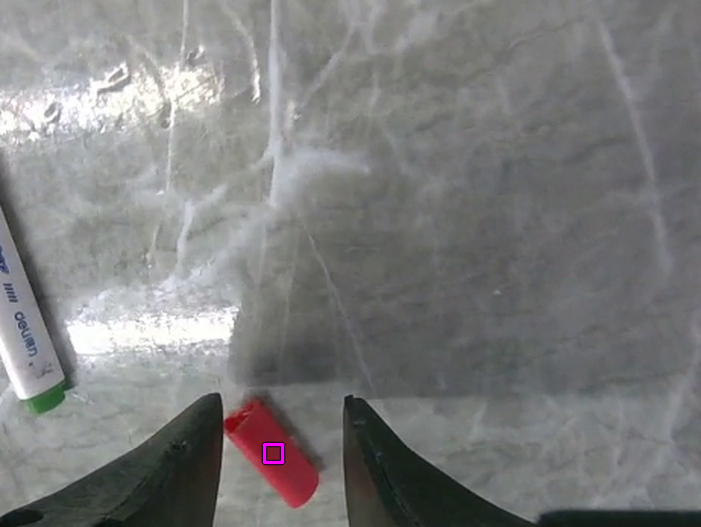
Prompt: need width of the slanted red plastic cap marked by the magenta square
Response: 1.2 cm

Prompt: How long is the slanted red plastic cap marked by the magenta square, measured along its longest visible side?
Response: 3.3 cm

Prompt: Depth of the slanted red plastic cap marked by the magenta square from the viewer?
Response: 16.2 cm

